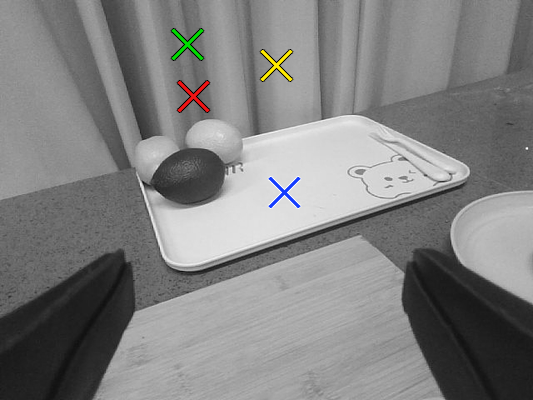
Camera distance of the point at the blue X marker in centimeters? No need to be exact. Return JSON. {"answer_cm": 50}
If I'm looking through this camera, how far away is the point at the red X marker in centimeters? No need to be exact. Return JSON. {"answer_cm": 66}
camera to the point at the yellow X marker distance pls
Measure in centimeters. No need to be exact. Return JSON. {"answer_cm": 66}
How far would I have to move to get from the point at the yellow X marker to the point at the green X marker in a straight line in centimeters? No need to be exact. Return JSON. {"answer_cm": 14}
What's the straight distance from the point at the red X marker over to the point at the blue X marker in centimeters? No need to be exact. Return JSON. {"answer_cm": 26}
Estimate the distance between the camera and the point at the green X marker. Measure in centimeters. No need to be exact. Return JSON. {"answer_cm": 62}
